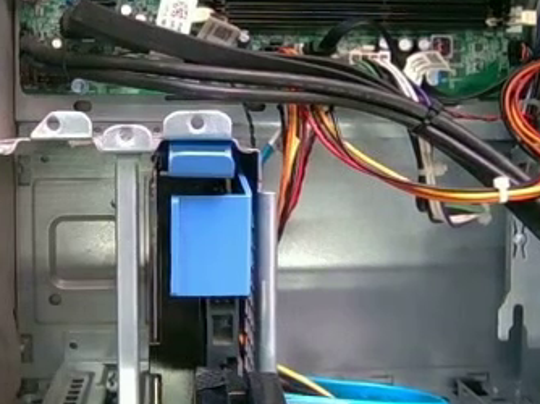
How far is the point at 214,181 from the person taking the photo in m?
0.17

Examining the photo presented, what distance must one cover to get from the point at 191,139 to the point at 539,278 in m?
0.19

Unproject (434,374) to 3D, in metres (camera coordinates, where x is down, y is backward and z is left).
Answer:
(0.088, -0.350, -0.084)

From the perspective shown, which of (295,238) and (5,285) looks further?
(295,238)

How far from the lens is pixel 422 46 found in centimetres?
30.3

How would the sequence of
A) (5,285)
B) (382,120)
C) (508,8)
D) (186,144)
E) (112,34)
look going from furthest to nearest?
(382,120), (508,8), (5,285), (112,34), (186,144)

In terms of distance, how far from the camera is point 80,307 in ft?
1.03

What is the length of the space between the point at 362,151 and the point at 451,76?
56 mm

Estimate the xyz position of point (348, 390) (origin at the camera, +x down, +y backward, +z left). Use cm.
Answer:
(6.1, -21.7, -2.5)

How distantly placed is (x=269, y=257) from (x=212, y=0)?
0.16m

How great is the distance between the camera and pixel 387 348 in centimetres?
34.4

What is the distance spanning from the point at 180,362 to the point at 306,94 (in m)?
0.12

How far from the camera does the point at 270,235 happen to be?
0.578 feet

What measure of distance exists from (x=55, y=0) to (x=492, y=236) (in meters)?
0.25

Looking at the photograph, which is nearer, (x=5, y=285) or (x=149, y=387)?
(x=149, y=387)

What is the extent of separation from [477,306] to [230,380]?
0.724 feet

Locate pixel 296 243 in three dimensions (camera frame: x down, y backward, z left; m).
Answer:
(0.020, -0.331, -0.013)

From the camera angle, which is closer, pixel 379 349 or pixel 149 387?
pixel 149 387

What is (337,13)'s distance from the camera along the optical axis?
29.7 centimetres

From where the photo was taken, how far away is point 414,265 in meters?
0.34

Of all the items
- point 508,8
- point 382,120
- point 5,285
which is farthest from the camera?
point 382,120

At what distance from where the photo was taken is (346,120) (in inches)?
13.04

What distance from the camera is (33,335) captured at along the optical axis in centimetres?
30.9
